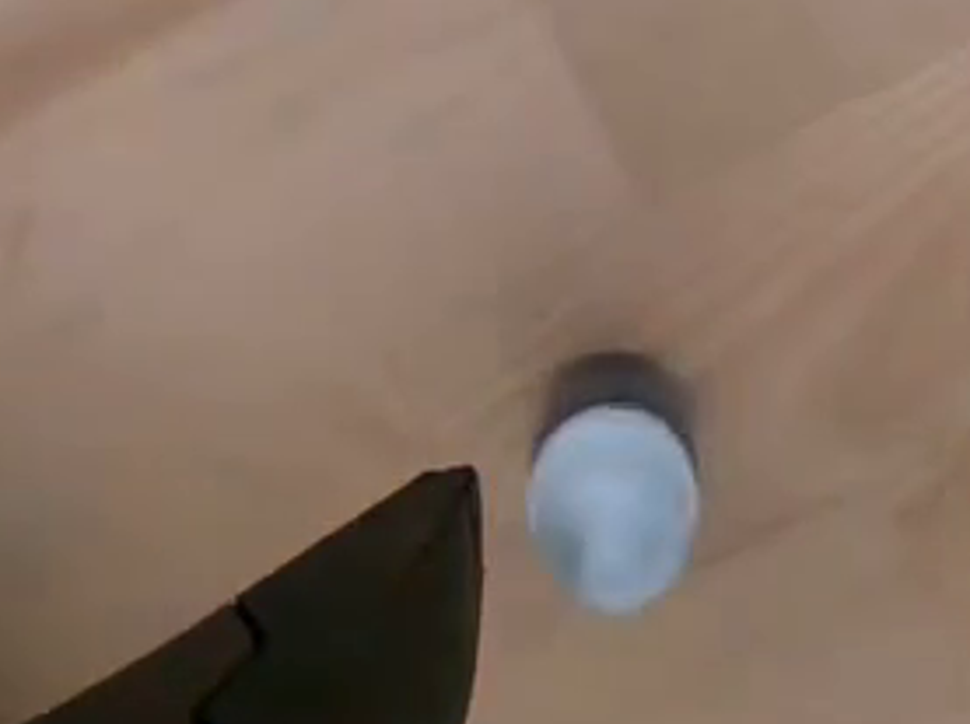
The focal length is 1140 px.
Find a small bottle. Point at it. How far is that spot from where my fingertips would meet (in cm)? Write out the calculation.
Where the fingertips would meet: pixel (724, 489), depth ≈ 11.0 cm
Small bottle: pixel (614, 501), depth ≈ 11.6 cm
Ahead = object depth - fingertip depth = 11.6 - 11.0 = 0.6 cm
Right of the fingertips ≈ -1.1 cm
Down from the fingertips ≈ 0.3 cm
Total distance = √(ahead² + right² + down²) = √(0.6² + (-1.1)² + 0.3²) = 1.3 cm
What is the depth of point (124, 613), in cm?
15.3
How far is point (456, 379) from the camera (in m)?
0.15
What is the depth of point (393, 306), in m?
0.14
